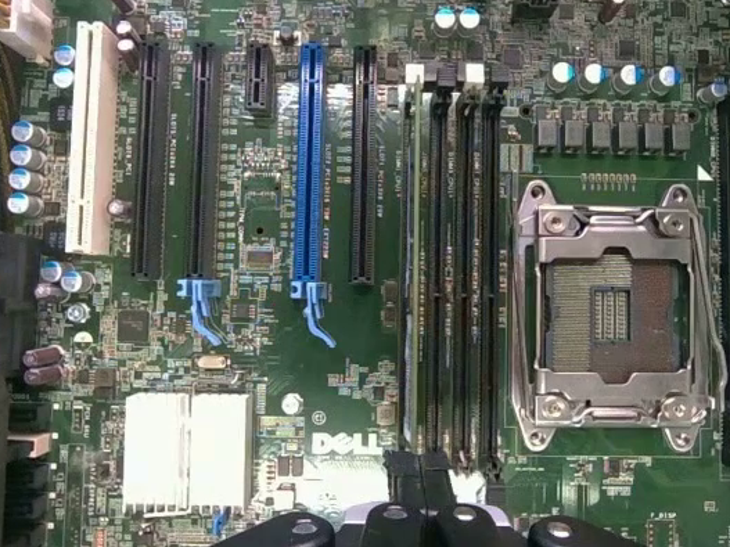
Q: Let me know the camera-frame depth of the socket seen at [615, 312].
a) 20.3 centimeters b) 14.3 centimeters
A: a)
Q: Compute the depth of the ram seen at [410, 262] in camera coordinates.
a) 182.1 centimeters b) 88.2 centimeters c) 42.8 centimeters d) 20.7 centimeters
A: d)
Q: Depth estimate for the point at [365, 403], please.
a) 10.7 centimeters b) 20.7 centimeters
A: b)
